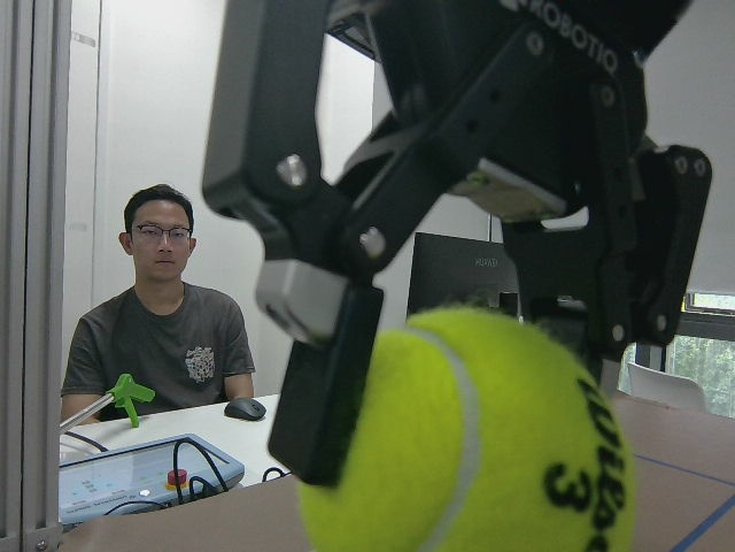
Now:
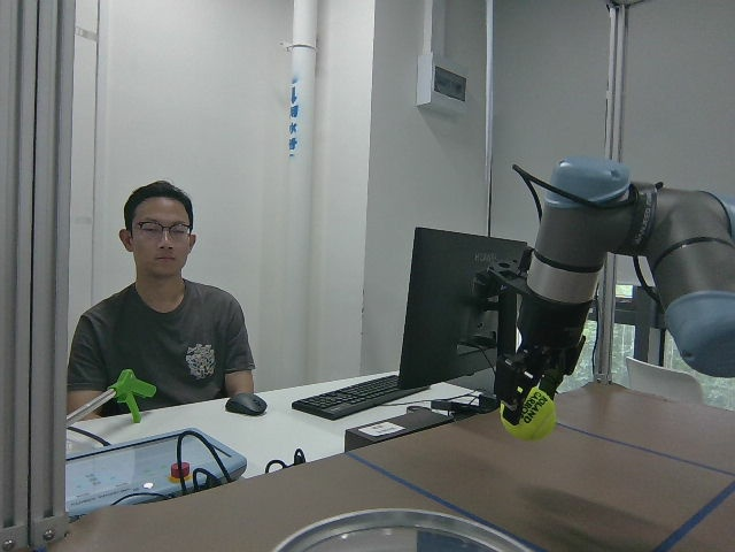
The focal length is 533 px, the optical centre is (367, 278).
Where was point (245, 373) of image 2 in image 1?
[244, 376]
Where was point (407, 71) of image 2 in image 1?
hidden
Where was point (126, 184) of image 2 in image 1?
[127, 187]
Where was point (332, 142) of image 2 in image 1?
[333, 145]
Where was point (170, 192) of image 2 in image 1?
[170, 195]
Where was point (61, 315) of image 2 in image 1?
[55, 323]
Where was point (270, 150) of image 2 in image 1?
hidden
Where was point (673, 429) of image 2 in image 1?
[675, 438]
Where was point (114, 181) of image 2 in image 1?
[114, 183]
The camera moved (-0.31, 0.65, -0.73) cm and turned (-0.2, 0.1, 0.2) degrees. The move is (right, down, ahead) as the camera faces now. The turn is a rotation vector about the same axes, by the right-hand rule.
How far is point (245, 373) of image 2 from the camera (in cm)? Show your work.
Same point in image 1: (244, 376)
Lens distortion: small
With the camera's turn undone = (244, 376) rotated by (0.2, -0.1, -0.2) degrees = (243, 375)
Disparity in x = 243 - 245 = -2 px, too small to triangulate
Estimated depth: about 157.1 cm
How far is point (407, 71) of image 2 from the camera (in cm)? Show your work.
Same point in image 1: hidden, so can't triangulate
Estimated depth: about 255.2 cm
